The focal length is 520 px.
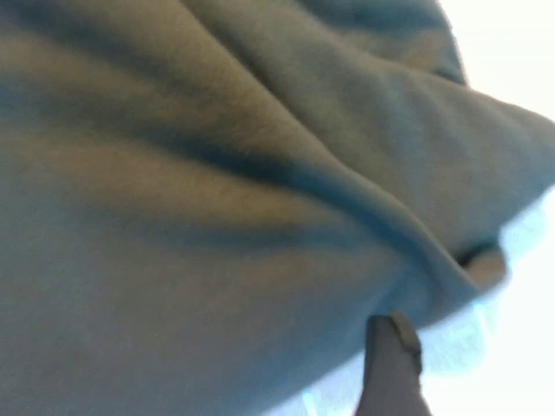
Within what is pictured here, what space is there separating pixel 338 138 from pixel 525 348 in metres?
0.125

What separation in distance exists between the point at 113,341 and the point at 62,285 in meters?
0.025

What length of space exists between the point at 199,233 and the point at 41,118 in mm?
64

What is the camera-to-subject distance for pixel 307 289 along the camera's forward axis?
0.179 m

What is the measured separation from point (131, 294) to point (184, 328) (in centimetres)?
2.1

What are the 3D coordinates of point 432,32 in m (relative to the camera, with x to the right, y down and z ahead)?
(0.059, -0.066, 0.198)

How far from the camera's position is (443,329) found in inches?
8.54

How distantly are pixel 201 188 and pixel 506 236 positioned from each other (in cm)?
12.7

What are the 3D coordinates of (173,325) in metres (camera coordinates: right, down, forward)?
(-0.035, 0.040, 0.178)

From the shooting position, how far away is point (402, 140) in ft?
0.617

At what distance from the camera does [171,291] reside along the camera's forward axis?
0.590 ft

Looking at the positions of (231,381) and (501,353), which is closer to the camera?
(231,381)

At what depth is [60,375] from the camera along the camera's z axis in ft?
0.574

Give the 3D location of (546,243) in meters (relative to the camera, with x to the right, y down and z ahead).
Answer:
(0.112, 0.015, 0.216)

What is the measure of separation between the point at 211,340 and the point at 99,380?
38 mm

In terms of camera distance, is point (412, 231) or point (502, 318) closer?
point (412, 231)

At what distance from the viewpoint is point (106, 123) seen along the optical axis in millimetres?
181

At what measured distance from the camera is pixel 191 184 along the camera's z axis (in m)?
0.182

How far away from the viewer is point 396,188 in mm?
186

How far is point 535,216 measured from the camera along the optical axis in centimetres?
21.5

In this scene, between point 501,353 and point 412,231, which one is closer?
point 412,231
